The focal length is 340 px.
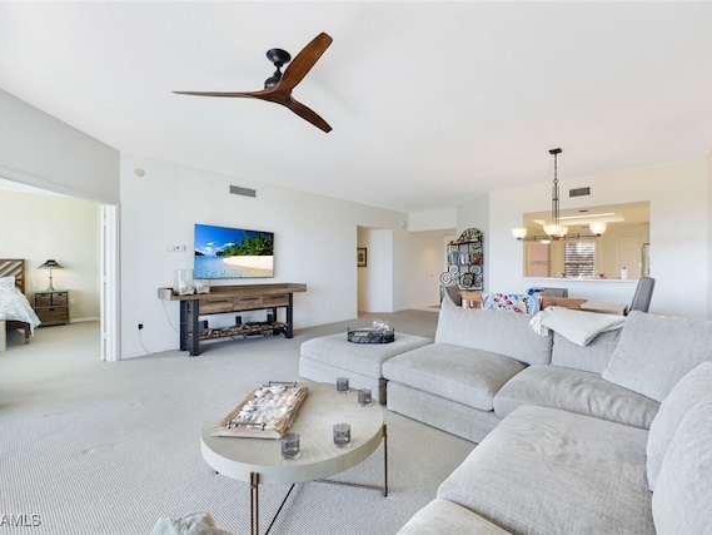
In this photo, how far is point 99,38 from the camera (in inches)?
84.9

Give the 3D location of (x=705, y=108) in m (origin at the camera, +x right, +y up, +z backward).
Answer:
(3.13, 1.42, -3.08)

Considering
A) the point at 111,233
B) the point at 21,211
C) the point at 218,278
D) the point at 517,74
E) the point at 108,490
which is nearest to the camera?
the point at 108,490

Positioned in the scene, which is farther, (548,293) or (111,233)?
(548,293)

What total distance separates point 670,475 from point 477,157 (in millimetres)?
4147

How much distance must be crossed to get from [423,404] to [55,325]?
7357mm

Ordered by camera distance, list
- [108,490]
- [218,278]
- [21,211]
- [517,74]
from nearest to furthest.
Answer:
1. [108,490]
2. [517,74]
3. [218,278]
4. [21,211]

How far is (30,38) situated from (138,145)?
1.99m

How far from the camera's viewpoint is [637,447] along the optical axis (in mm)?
1419

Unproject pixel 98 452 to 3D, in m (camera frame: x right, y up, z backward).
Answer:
(-1.62, -1.17, -2.15)

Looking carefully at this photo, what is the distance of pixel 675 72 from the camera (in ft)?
8.21

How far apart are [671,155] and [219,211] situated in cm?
627

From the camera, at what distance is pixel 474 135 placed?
377cm

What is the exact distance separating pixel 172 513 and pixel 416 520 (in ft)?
4.20

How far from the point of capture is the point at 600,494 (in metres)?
1.13

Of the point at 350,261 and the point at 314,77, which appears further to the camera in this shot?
the point at 350,261

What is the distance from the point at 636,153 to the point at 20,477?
647 centimetres

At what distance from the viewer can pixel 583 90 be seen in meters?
2.77

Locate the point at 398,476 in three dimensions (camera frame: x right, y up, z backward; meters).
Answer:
(0.24, -1.17, -1.92)

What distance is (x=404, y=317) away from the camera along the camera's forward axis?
7604 mm

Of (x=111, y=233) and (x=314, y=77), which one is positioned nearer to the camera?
(x=314, y=77)

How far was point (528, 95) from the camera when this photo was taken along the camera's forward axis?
2.87 meters

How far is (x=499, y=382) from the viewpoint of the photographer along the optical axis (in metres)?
2.24
